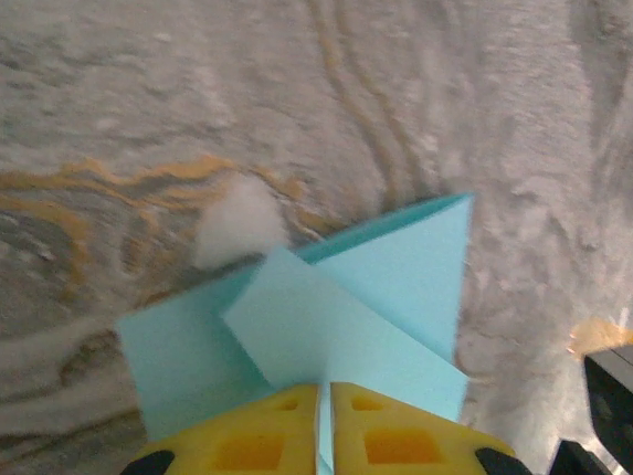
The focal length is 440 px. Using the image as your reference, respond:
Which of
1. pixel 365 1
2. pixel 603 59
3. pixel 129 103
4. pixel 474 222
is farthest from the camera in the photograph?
pixel 603 59

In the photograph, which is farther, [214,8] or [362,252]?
[362,252]

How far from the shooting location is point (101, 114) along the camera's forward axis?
6.2cm

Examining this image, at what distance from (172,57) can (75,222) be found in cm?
2.9

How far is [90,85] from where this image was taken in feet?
0.20

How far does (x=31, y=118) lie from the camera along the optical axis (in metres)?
0.06

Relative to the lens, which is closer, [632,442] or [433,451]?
[433,451]

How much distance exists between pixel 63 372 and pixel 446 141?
10.2cm

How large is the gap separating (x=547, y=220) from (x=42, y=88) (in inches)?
7.15

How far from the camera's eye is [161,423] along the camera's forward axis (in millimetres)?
76

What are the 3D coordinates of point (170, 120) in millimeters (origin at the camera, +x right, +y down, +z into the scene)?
(-23, -18, 68)

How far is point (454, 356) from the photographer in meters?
0.15

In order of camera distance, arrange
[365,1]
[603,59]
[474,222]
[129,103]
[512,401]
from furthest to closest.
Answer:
[512,401], [603,59], [474,222], [365,1], [129,103]

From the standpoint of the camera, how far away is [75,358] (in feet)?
0.22

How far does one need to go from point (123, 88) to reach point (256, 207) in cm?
3.1

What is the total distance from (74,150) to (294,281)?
0.130ft

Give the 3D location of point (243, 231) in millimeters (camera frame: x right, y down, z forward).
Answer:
(-14, -1, 82)

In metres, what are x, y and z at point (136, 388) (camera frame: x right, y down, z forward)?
(-0.032, 0.027, 0.076)

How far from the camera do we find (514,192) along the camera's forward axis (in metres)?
0.15

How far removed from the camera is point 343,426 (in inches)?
2.74

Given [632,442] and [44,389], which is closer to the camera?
[44,389]

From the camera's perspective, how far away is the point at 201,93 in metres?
0.07

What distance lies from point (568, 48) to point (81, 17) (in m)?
0.16
